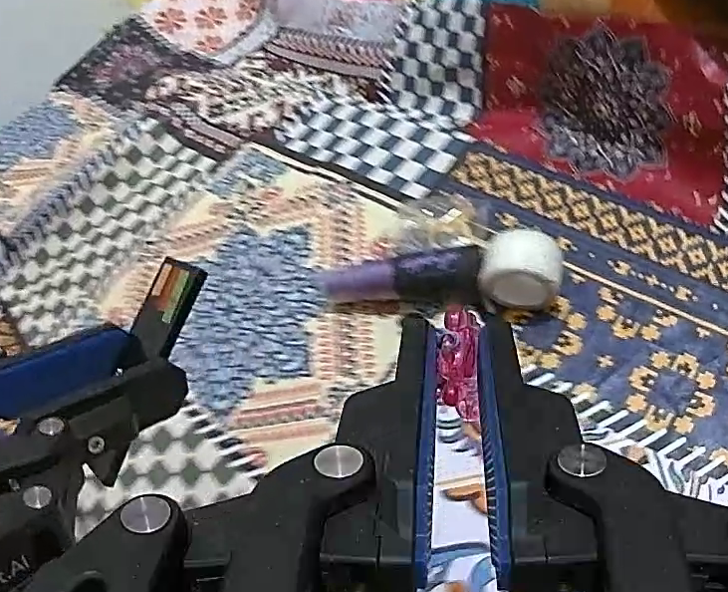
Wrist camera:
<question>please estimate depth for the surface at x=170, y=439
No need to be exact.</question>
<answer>32cm</answer>
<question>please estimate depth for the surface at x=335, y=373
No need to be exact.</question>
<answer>32cm</answer>
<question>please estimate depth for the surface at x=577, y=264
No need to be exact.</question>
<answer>31cm</answer>
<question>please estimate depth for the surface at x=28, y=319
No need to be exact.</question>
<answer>42cm</answer>
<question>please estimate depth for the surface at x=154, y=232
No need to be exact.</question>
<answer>43cm</answer>
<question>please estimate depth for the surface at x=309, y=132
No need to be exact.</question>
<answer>45cm</answer>
